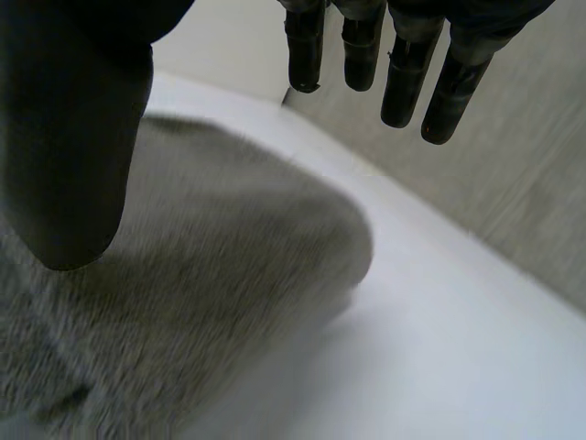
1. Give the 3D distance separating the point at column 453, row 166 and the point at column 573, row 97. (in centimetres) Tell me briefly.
Somewhere around 19 centimeters.
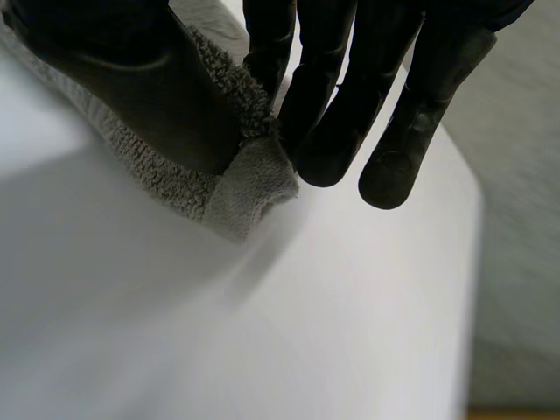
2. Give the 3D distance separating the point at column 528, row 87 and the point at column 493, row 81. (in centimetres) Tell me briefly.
Somewhere around 5 centimeters.
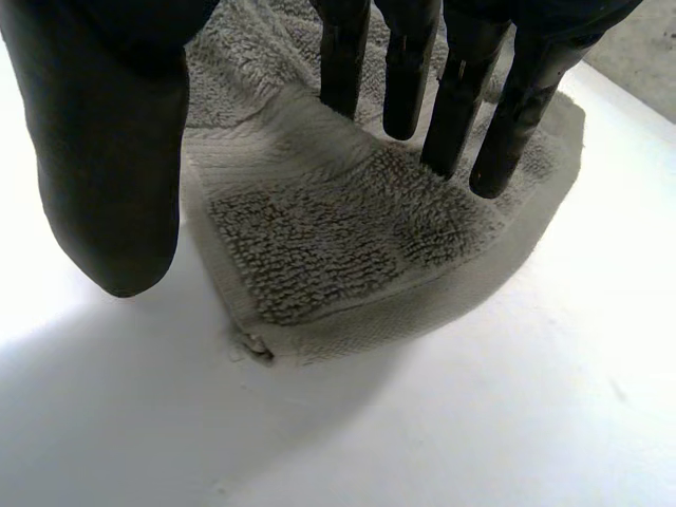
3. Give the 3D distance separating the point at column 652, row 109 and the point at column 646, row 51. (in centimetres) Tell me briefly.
Somewhere around 8 centimeters.
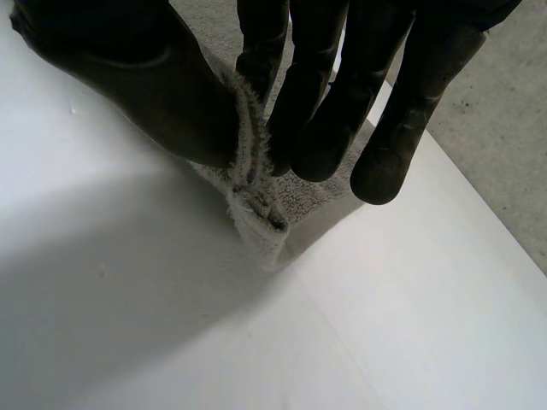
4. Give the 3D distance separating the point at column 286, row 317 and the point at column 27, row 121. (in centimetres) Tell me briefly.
Somewhere around 16 centimeters.
